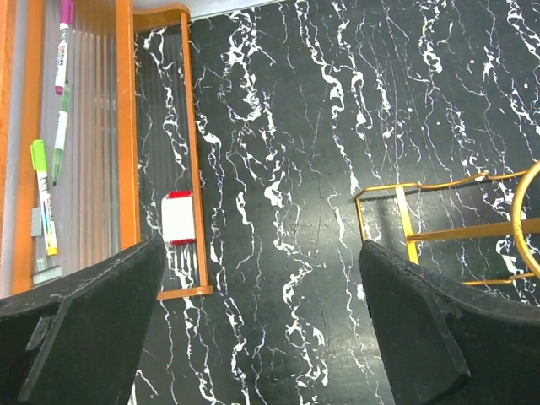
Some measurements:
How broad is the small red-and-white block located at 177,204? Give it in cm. 5.0 cm
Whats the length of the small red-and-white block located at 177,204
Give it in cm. 8.0 cm
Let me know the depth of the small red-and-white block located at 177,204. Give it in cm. 50.2 cm
